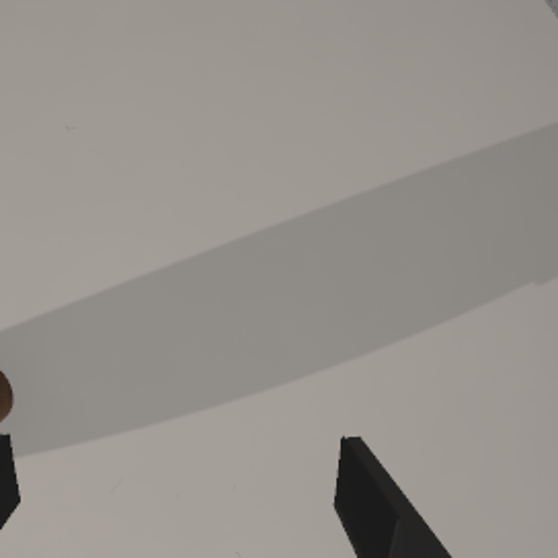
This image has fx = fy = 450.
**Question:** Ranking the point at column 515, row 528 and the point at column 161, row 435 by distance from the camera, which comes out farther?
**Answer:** point at column 515, row 528

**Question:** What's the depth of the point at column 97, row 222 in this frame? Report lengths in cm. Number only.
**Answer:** 20.9

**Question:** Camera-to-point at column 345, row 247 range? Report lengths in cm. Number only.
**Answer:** 23.0

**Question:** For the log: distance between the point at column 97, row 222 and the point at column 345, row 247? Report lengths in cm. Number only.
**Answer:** 12.6

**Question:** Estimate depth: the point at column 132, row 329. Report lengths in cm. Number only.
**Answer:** 21.7

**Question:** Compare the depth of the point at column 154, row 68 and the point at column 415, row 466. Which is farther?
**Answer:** point at column 415, row 466

